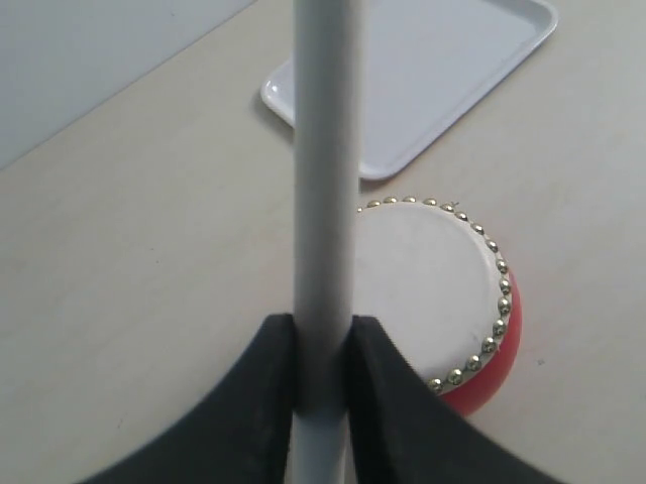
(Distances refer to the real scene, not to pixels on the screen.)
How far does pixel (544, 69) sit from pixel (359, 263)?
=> about 30.1 cm
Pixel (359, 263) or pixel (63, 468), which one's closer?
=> pixel (359, 263)
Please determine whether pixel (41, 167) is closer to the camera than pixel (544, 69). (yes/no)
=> no
